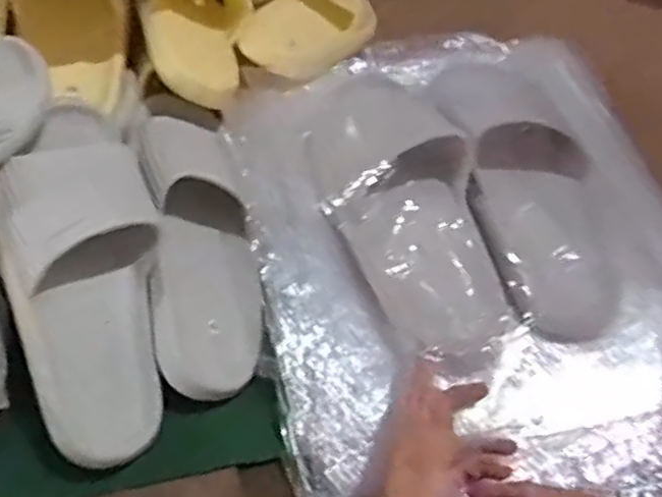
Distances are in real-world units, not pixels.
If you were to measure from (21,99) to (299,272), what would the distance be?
0.792 feet

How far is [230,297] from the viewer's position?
1.918 ft

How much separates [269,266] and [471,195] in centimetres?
17.2

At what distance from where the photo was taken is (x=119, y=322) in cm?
53.8

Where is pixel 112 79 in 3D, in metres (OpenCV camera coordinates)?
(-0.186, -0.144, 0.604)

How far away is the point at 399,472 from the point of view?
1.444ft

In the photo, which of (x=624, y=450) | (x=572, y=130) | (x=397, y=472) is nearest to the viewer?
(x=397, y=472)

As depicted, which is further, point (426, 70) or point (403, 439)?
point (426, 70)

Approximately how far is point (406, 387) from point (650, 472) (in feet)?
0.63

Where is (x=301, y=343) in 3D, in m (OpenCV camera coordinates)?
(-0.022, 0.071, 0.533)

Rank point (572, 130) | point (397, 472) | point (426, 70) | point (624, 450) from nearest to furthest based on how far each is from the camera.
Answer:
point (397, 472) → point (624, 450) → point (572, 130) → point (426, 70)

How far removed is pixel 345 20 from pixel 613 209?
1.128ft

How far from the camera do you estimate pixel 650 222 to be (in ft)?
1.76

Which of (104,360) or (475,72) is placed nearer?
(104,360)

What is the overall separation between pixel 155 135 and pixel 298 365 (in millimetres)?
229

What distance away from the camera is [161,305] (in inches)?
21.15

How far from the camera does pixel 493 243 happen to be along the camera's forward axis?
1.847ft

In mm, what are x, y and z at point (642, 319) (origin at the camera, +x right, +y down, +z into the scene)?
(231, 53, 536)

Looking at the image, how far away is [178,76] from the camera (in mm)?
585

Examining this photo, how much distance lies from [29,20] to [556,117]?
461 millimetres

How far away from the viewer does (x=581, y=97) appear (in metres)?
0.62

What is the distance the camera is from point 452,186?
57.3cm

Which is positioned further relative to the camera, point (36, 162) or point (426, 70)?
point (426, 70)
